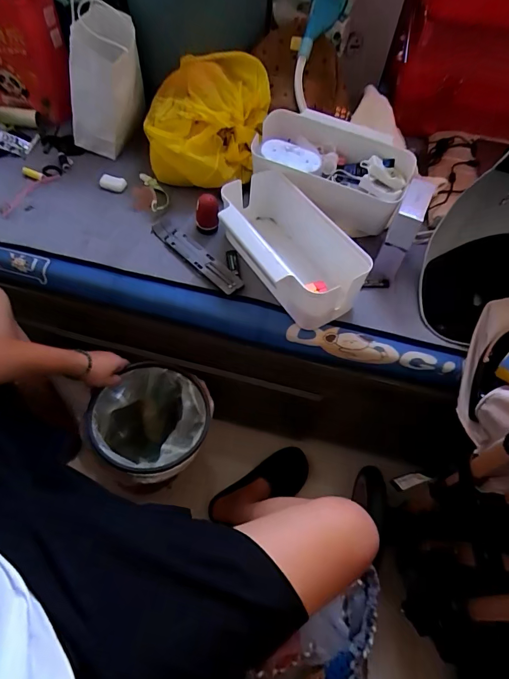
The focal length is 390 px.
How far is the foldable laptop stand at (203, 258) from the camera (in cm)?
81.8
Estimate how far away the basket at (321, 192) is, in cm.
85.9
